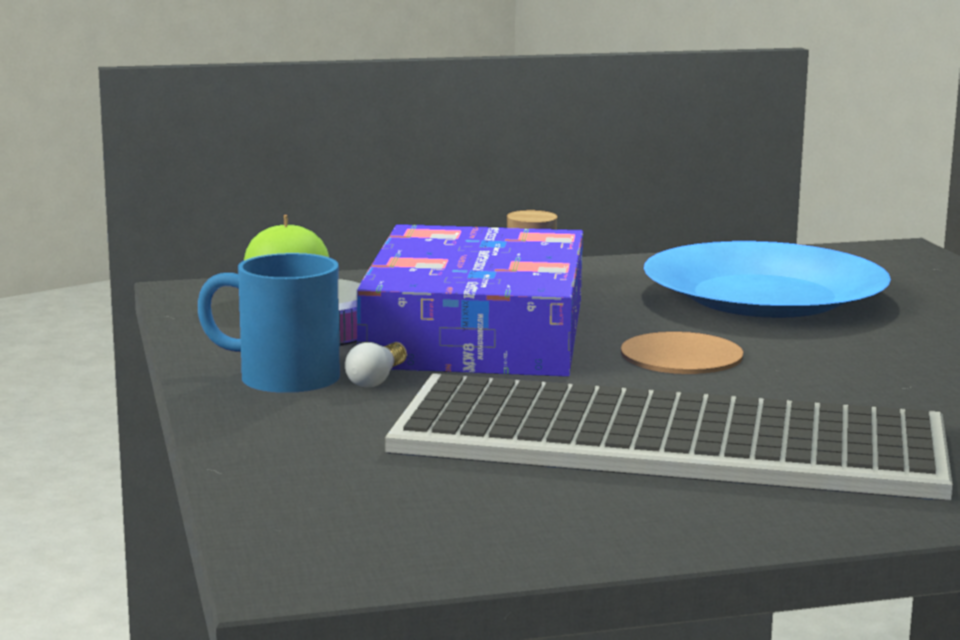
Q: Can you tell me whether the bulb near column 373, row 362 or the point at column 812, row 161 is closer to the camera?
A: The bulb near column 373, row 362.
Q: Find the depth of the point at column 573, row 221. Say it as you would aloud.
A: One hundred ninety-four centimetres.
Q: What depth does the camera see the mug near column 282, row 321 at? Say it as you would aloud.
A: One hundred twenty-three centimetres.
Q: Check whether the keyboard near column 678, row 436 lies at a greater depth than the point at column 156, row 154. Write 1 for yes and 0 for no.
A: 0
Q: What distance separates the box near column 475, row 299 from the camera? Say it as you would aloud.
A: One hundred twenty-seven centimetres.
Q: How do the point at column 497, row 291 and the point at column 633, row 496 compare, which is closer to the camera?
A: The point at column 633, row 496.
Q: So how far away from us is the point at column 375, row 298 in this picture? Say it as you would aloud.
A: One hundred twenty-eight centimetres.
